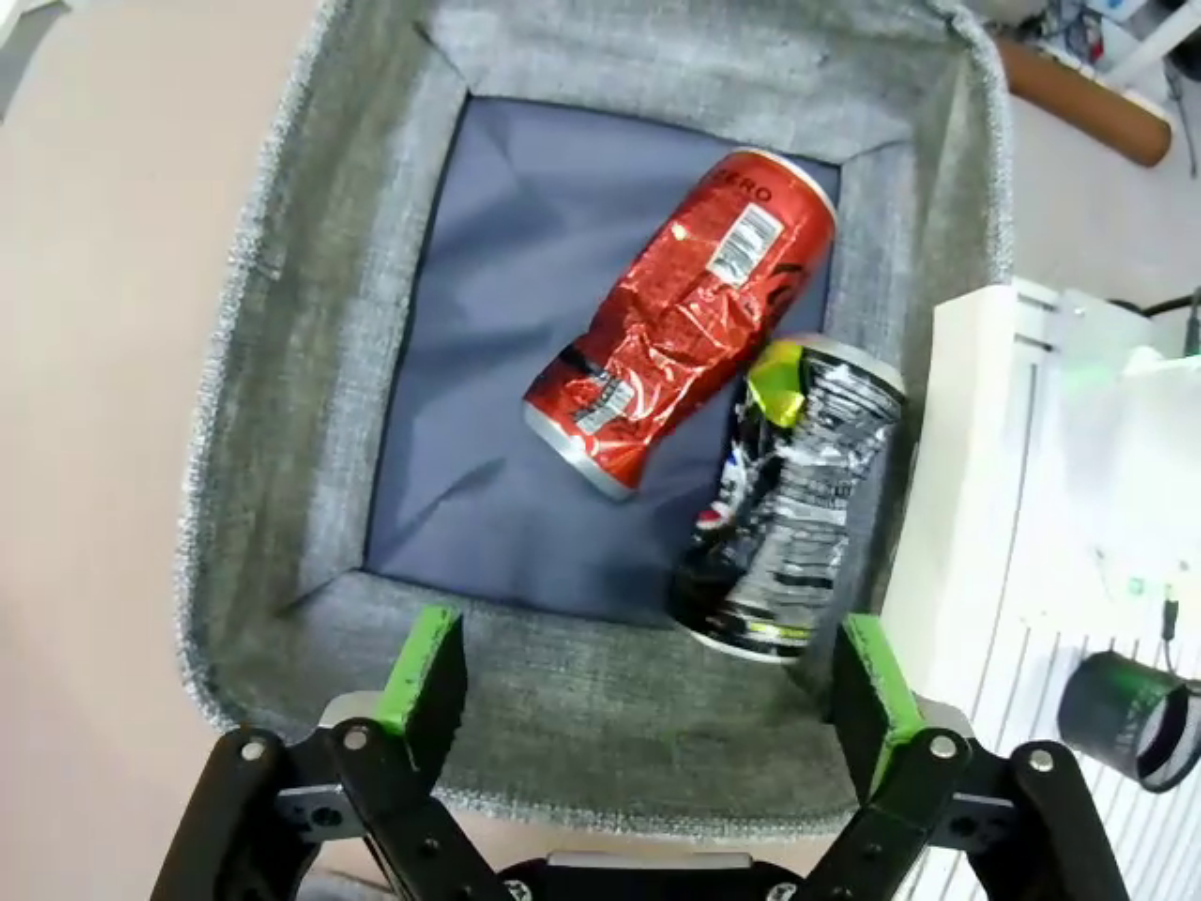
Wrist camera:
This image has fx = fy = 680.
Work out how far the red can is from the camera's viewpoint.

Approximately 21.6 cm.

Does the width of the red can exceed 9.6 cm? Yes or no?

No.

